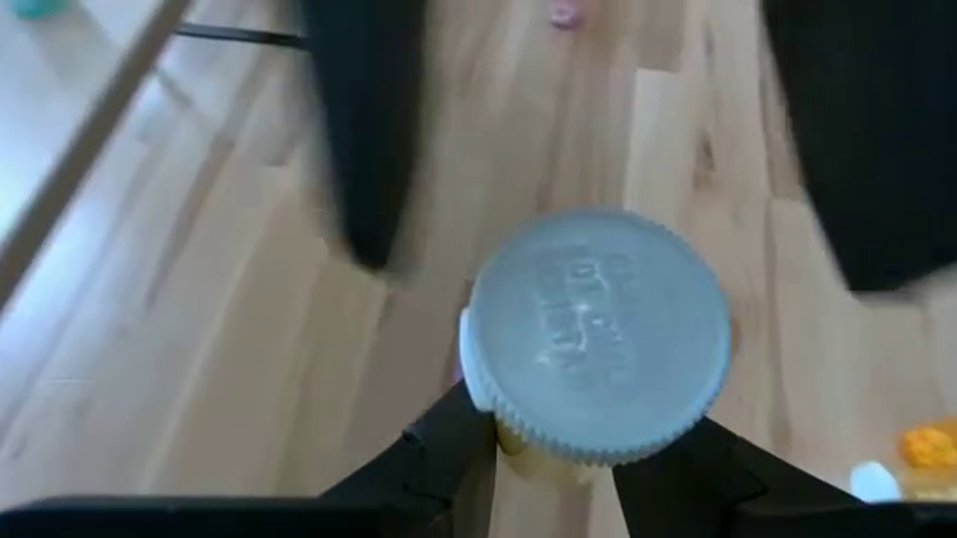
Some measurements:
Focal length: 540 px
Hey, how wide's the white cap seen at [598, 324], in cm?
4

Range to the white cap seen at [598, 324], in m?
0.07

